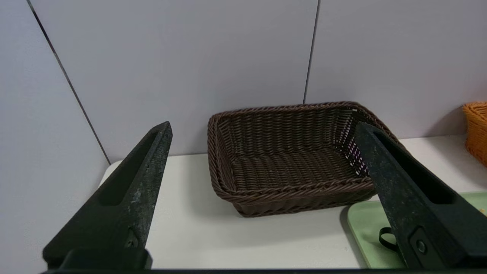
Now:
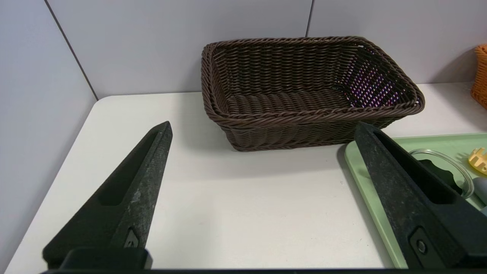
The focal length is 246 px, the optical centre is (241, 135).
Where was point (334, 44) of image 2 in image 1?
[330, 109]
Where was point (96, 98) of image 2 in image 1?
[109, 162]
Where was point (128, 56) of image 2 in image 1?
[139, 126]
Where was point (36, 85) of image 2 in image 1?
[56, 163]
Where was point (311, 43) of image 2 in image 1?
[309, 109]
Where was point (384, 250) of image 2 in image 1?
out of view
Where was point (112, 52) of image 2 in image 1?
[125, 124]
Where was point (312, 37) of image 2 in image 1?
[309, 103]
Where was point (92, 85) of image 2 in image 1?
[105, 151]
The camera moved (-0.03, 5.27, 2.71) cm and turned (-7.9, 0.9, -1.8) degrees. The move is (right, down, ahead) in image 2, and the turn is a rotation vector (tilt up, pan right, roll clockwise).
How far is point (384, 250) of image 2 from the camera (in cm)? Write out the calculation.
Match in image 1: out of view, so can't triangulate
Depth ≈ 28.6 cm
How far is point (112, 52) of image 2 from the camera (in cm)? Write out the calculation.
Match in image 1: (125, 124)
Lens distortion: small
With the camera's turn undone = (125, 124) rotated by (7.9, -0.9, 1.8) degrees = (119, 86)
Disparity in y = 86 − 52 = 34 px
Pixels from centre = 86 − 135 = -49 px
Depth = (focal length × move down − pixels from centre × move ahead) ÷ disparity = (246 × 5.27 − (-49) × 2.71) ÷ 34 = (1296.42 − (-132.79)) ÷ 34 = 1429.21 ÷ 34 = 42.0 cm
